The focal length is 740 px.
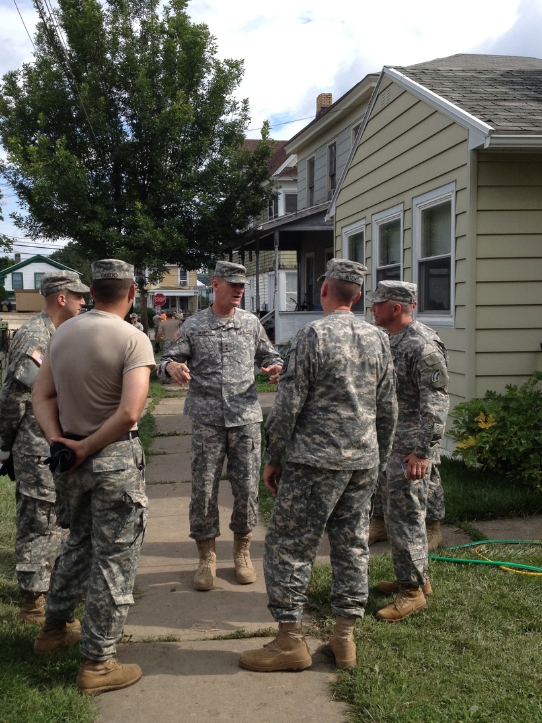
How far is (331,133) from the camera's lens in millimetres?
19534

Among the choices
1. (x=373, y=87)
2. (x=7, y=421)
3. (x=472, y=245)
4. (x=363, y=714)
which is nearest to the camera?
(x=363, y=714)

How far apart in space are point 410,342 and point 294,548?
1.33 m

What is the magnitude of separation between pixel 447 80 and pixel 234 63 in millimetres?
14890

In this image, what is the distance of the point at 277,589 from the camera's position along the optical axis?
3367 millimetres

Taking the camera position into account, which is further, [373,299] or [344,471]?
[373,299]

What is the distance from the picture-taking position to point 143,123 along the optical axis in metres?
20.0

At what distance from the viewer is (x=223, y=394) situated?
4.48 metres

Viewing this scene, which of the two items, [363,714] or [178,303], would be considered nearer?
[363,714]

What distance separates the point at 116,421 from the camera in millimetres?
3028

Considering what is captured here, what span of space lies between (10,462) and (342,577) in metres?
1.86

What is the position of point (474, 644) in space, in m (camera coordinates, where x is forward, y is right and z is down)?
(3.54, 0.96, 1.34)

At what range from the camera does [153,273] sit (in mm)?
21195

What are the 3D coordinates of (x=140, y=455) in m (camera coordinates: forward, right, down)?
(3.27, -0.58, 0.42)

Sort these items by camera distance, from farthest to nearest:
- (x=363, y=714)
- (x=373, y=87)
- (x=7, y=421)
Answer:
1. (x=373, y=87)
2. (x=7, y=421)
3. (x=363, y=714)

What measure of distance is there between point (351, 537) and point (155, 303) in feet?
103

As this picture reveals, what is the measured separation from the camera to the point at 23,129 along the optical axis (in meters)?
20.8

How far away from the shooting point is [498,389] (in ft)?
22.0

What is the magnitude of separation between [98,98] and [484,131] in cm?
1592

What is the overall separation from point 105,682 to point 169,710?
32 centimetres

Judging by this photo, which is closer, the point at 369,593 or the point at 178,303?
the point at 369,593

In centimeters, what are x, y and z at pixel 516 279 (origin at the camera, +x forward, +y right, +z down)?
(663, 218, -72)

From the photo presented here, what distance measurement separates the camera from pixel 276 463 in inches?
138
